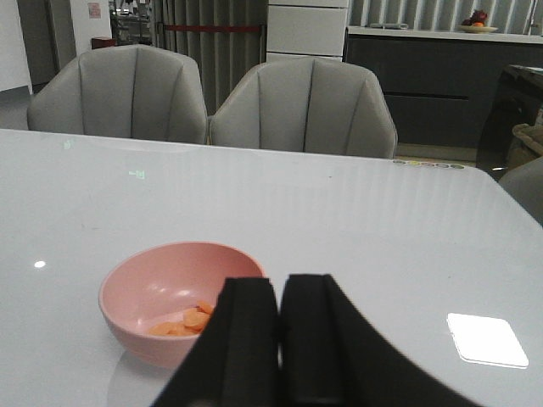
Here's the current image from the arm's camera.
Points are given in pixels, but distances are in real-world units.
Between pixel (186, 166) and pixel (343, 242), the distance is three hundred sixty-four millimetres.
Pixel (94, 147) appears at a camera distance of eight hundred sixty-one millimetres.
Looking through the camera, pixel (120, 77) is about one thousand one hundred ninety-nine millimetres away.
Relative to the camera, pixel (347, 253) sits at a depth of five hundred fourteen millimetres.
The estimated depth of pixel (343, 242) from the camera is five hundred forty-two millimetres.
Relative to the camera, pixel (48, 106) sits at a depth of one thousand one hundred twenty-five millimetres.
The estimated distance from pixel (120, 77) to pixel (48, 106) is two hundred four millimetres.
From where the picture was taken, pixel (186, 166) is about seven hundred eighty-one millimetres away.
